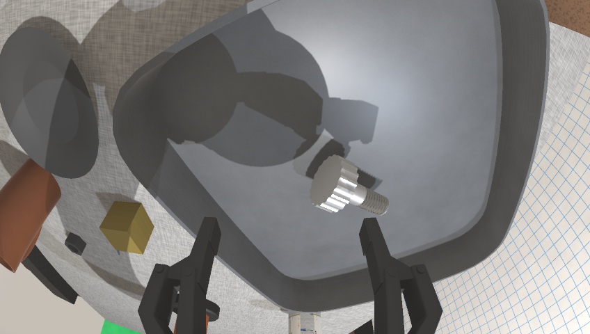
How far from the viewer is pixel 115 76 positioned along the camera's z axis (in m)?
0.141

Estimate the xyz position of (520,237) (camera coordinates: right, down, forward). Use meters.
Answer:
(0.521, 0.163, 0.407)

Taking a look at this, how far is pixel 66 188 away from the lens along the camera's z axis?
20.9cm

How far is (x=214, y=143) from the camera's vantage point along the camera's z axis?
176mm

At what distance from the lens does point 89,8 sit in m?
0.108

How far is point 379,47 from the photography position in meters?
0.135

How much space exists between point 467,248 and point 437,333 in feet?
1.833

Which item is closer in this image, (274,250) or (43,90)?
(43,90)

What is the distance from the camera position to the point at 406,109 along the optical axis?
0.161m

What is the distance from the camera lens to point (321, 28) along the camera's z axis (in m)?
0.129

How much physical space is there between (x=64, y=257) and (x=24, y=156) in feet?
0.849

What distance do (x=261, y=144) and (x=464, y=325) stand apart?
2.365 ft

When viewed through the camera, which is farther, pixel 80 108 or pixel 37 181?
pixel 37 181

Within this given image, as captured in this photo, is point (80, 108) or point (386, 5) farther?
point (80, 108)

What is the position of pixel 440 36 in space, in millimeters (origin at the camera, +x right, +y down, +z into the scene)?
(91, -82, 127)

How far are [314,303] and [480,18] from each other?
0.326 meters

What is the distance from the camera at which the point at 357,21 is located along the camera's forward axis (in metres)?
0.126
